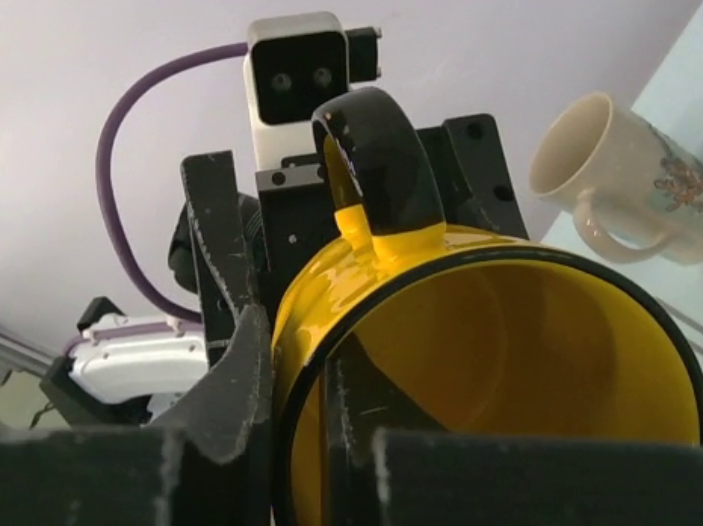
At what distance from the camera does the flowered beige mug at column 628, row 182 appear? Around 438 millimeters
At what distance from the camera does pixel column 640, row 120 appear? Around 446 millimeters
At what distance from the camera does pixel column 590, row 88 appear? Around 748 millimeters
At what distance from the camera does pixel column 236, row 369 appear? Around 100 millimeters
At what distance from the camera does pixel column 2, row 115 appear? Around 698 millimeters
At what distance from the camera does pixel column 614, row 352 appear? Around 135 millimeters
